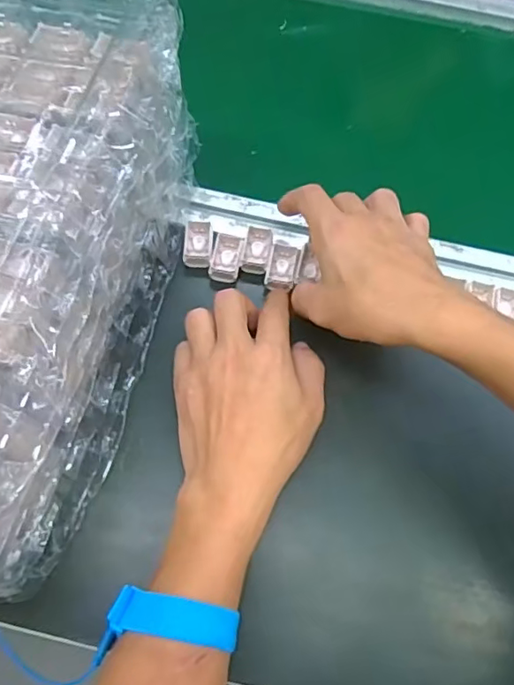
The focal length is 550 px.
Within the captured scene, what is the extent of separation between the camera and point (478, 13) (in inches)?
23.24

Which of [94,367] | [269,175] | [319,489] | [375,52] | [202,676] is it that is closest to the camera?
[202,676]

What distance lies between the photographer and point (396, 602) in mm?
339

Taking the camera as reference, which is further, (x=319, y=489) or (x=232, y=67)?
(x=232, y=67)

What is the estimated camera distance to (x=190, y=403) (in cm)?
34.8

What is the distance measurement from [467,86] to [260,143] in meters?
0.405

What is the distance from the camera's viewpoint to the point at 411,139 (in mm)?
1089

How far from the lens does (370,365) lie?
39.3 centimetres

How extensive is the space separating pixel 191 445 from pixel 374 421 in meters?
0.127

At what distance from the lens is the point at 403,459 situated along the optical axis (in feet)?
1.221

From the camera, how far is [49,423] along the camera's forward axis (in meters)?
0.279

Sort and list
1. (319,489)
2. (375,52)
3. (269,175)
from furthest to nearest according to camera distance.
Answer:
(269,175), (375,52), (319,489)

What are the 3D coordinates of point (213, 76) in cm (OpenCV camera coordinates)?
(-8.4, -51.1, 105.3)

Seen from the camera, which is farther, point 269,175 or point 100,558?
point 269,175

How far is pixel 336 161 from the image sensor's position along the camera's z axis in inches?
45.18

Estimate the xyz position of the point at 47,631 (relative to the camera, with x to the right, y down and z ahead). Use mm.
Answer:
(-125, 172, 327)

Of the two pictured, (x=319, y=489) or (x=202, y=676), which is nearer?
(x=202, y=676)

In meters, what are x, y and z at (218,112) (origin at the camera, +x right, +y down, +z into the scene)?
(-0.077, -0.460, 1.097)

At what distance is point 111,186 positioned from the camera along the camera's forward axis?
0.315 metres

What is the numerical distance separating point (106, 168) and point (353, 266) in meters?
0.155

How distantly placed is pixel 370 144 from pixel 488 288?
0.789m

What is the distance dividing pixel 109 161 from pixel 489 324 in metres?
0.228

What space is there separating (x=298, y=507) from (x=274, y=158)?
3.083 feet
